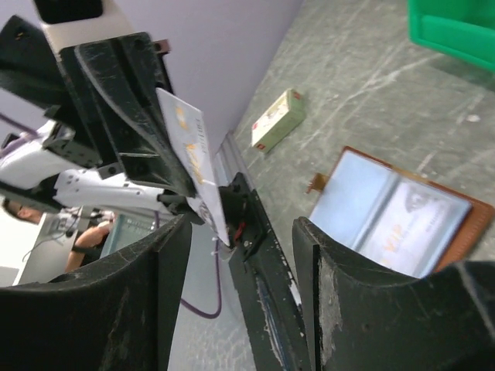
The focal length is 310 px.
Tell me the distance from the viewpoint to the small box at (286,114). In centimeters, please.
Maybe 48.3cm.

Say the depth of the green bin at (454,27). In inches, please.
That's 9.6in.

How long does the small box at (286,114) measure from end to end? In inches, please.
It's about 4.7in long.

